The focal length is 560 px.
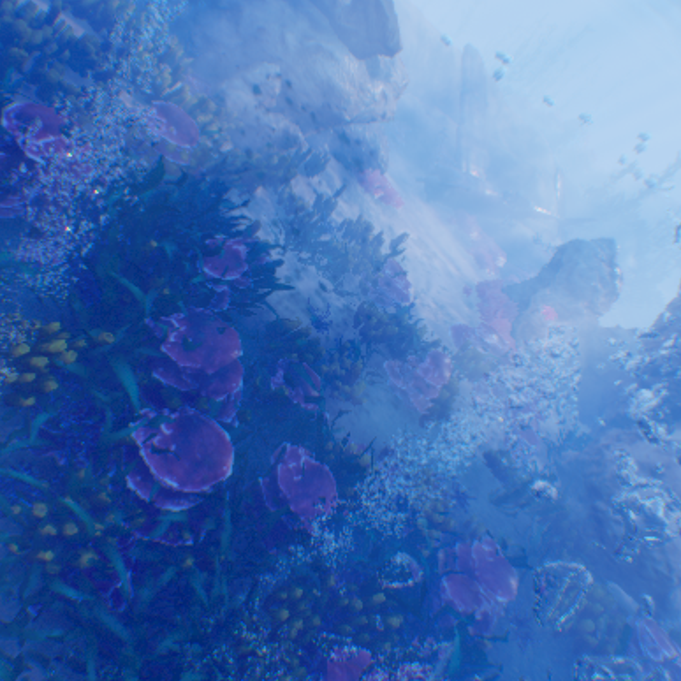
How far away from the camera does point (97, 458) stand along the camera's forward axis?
6.11m

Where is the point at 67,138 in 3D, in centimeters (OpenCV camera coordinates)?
(-297, -221, 603)

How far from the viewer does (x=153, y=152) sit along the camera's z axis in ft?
27.4

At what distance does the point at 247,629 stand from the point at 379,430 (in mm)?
4742

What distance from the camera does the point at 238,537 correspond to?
7237mm

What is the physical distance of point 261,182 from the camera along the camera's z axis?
12463mm

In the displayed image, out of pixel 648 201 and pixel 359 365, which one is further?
pixel 648 201

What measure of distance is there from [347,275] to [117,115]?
6.26 metres

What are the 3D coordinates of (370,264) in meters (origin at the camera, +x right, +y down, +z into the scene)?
(0.72, -1.85, 13.48)

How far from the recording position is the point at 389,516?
904 centimetres

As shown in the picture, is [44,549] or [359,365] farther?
[359,365]

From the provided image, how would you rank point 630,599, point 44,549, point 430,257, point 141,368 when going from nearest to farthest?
point 44,549 < point 141,368 < point 630,599 < point 430,257

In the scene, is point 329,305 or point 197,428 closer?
point 197,428

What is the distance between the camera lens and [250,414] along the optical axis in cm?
825

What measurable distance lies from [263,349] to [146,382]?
8.87 feet

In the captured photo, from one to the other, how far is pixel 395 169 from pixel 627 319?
658 inches

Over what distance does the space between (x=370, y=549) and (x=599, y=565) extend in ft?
16.6

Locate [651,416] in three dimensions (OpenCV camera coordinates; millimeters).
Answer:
(6873, 1642, 12519)

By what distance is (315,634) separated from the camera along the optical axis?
23.0 ft

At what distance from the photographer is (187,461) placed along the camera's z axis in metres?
6.16

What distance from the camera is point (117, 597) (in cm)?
576

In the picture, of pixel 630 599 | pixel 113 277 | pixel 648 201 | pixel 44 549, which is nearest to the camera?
pixel 44 549

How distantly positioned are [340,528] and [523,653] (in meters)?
3.71
